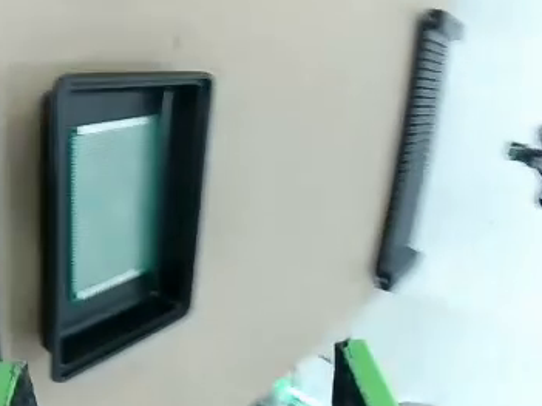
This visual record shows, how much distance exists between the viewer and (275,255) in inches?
23.85

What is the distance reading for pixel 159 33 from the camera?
0.362m

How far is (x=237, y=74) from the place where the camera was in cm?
45.5

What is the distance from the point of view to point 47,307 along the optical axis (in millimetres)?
316

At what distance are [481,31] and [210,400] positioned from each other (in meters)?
1.805

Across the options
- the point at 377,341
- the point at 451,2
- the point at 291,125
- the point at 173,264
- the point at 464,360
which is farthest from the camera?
the point at 377,341

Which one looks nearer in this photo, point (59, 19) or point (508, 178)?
point (59, 19)

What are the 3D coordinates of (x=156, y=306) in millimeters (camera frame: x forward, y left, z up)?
(415, 86, -80)

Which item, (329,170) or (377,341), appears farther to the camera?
(377,341)

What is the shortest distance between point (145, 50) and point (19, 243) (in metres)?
0.151

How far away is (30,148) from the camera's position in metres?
0.292

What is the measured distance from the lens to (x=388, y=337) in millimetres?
2257

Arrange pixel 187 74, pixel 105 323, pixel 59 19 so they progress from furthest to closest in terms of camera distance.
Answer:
pixel 105 323, pixel 187 74, pixel 59 19

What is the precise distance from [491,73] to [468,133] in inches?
9.51

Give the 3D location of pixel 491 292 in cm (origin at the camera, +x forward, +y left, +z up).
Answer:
(201.9, -85.4, -34.1)

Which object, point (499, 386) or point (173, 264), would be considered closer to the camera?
point (173, 264)

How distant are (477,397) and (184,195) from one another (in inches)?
81.45

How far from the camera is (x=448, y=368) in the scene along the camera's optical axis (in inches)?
83.84

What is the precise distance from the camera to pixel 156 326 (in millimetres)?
400

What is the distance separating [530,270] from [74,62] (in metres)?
1.987

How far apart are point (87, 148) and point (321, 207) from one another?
1.307 feet

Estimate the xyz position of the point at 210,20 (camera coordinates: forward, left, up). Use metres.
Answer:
(0.407, 0.044, 0.139)

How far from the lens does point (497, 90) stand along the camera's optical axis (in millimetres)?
1918
